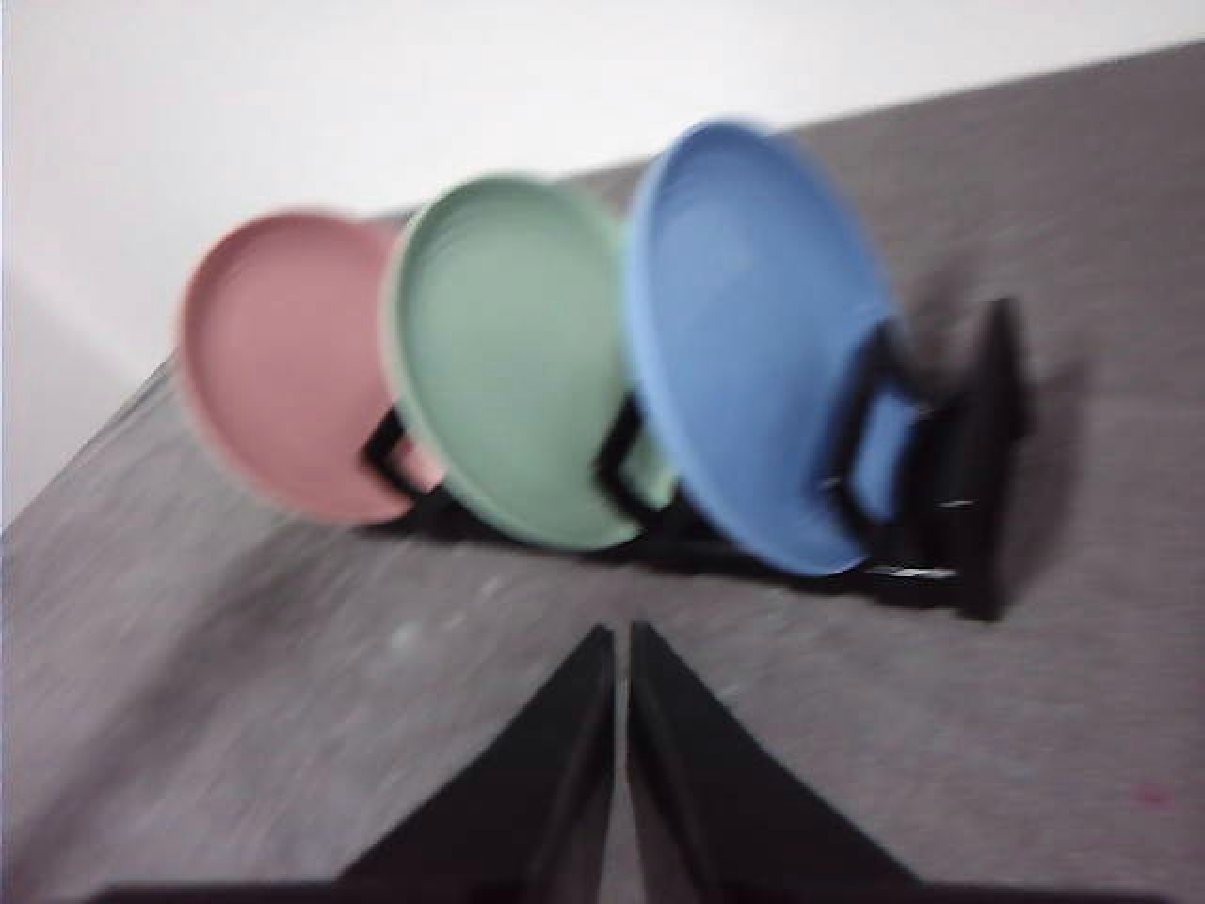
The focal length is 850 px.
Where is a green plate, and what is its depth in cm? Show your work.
Position in the image: (499, 306)
Edges: (494, 178), (516, 537)
Size in the image = sqrt((516 - 494)**2 + (537 - 178)**2) = 360 px
Actual size ~ 18.1 cm
Depth = focal length * actual size / size in the image = 850 * 18.1 / 360 = 42.7 cm
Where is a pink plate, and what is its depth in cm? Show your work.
Position in the image: (277, 358)
Edges: (279, 215), (298, 510)
Size in the image = sqrt((298 - 279)**2 + (510 - 215)**2) = 296 px
Actual size ~ 18.1 cm
Depth = focal length * actual size / size in the image = 850 * 18.1 / 296 = 52.0 cm
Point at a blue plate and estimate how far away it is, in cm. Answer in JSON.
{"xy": [755, 292], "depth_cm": 39.0}
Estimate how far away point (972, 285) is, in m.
0.501
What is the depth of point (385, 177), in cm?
98.2
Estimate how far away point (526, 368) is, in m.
0.441
